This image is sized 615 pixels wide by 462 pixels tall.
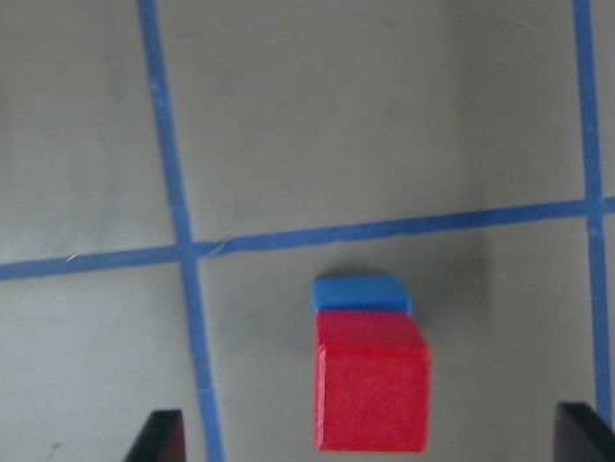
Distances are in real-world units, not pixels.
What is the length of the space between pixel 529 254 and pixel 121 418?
0.844 ft

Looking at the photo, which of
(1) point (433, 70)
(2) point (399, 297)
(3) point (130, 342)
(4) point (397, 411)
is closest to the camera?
(4) point (397, 411)

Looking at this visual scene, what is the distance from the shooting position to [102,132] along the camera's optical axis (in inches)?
13.22

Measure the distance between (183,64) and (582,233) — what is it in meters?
0.246

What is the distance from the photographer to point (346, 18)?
1.069 feet

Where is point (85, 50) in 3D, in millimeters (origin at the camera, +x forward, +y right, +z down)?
(327, -120, -98)

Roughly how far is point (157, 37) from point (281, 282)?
15.2 cm

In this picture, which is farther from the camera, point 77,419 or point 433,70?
point 77,419

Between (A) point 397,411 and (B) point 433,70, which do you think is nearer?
(A) point 397,411

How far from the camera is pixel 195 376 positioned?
14.25 inches

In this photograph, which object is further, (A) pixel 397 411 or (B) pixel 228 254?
(B) pixel 228 254

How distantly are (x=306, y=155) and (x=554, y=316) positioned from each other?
174 mm

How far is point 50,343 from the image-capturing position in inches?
14.07

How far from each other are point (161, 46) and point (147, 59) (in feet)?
0.035

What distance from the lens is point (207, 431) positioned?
36.8 cm

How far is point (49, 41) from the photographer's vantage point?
0.326 m

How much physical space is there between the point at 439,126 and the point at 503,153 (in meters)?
0.040

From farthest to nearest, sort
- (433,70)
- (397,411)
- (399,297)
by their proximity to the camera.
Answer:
1. (433,70)
2. (399,297)
3. (397,411)

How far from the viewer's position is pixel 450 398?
36.7 cm

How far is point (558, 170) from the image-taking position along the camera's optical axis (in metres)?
0.342

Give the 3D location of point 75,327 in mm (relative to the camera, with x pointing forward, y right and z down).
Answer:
(356, -133, 55)

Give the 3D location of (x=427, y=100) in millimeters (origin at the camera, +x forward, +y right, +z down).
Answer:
(334, 67, -73)

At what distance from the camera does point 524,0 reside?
32.5cm
